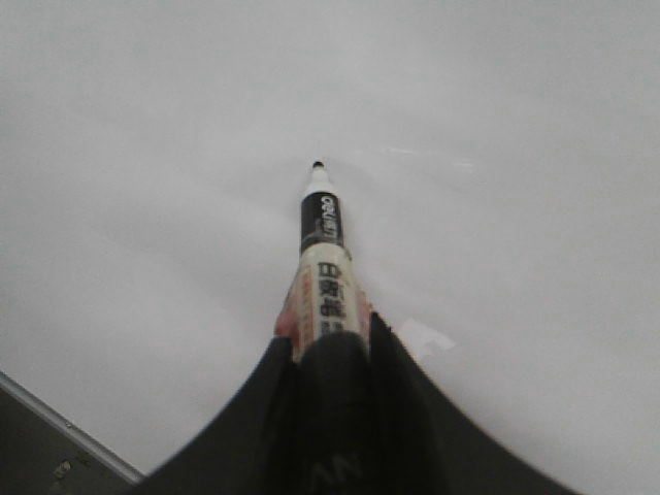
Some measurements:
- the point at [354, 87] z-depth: 0.189 m
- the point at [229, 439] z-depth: 0.074 m
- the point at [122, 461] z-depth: 0.381 m
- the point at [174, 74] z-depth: 0.225 m
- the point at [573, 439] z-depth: 0.200 m
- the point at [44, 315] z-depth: 0.350 m
